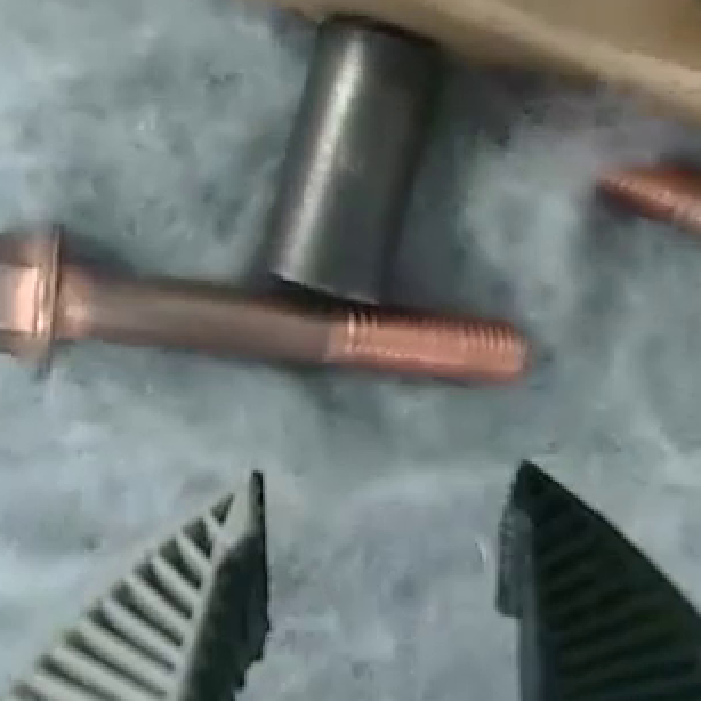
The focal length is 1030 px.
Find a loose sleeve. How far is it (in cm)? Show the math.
Location: (352, 156)
Edge pixels: (317, 291), (387, 27)
Size in pixels = √((387 - 317)² + (291 - 27)²) = 273 px
True size ≈ 3.4 cm
Depth = focal length · true size / size in pixels = 1030 · 3.4 / 273 = 12.8 cm
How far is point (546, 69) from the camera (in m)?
0.134
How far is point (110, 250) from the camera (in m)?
0.139
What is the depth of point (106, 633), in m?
0.102
